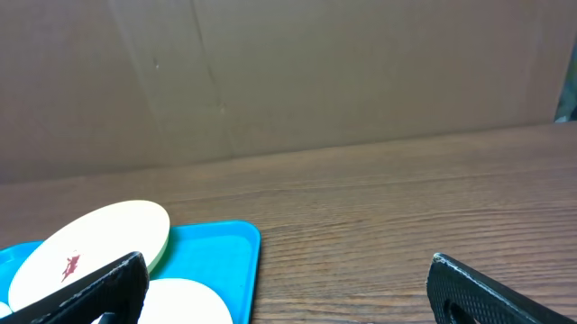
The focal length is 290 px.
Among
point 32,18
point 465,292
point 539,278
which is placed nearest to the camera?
point 465,292

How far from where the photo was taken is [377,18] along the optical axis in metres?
0.499

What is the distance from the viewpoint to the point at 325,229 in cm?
38.6

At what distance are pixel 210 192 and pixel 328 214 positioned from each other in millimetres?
229

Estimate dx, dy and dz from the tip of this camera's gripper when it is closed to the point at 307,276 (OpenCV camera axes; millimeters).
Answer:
(24, 93, 226)

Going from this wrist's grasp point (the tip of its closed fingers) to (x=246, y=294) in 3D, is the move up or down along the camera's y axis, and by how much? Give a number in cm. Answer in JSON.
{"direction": "down", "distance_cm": 10.3}

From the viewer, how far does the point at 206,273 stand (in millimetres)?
347

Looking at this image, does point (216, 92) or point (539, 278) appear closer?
point (539, 278)

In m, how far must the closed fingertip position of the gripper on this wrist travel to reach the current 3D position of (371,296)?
0.232

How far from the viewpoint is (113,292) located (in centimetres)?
7.7

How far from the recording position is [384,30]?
1.664 ft

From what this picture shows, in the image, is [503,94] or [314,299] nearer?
[314,299]

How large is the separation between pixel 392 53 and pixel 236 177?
36.7 cm

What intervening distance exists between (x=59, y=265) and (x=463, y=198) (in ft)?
1.785

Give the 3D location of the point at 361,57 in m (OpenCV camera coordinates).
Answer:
(0.137, -0.189, 0.532)

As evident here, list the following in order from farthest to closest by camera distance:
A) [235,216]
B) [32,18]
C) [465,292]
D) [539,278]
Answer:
[32,18] > [235,216] > [539,278] > [465,292]

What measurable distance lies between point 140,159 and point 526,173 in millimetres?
730

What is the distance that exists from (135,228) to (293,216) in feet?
0.752

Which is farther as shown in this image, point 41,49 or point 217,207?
point 41,49

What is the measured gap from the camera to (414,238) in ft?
1.138

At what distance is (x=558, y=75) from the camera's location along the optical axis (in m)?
0.523

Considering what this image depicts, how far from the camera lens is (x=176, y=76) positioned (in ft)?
1.875

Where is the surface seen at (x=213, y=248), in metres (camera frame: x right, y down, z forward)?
(-0.095, 0.116, 0.383)

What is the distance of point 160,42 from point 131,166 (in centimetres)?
30.0

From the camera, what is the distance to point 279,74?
0.557 metres

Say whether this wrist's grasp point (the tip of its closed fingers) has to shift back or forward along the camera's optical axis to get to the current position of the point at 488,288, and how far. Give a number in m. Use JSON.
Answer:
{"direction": "back", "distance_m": 0.027}

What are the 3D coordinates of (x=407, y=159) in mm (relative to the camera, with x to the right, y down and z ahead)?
(216, -2, 520)
